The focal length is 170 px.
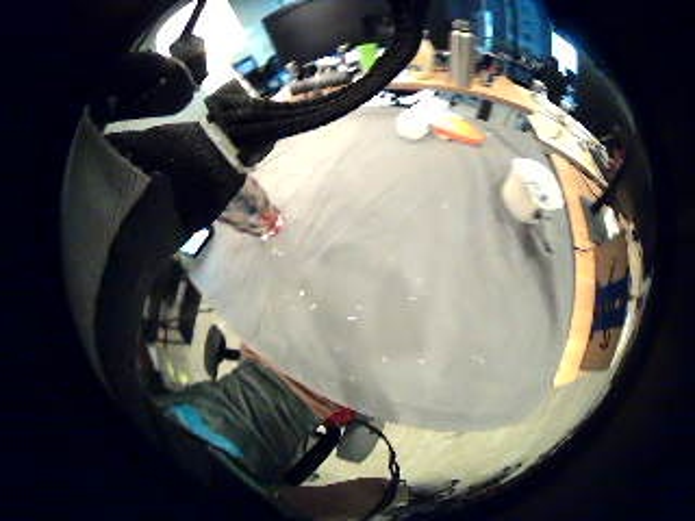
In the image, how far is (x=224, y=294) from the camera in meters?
0.307
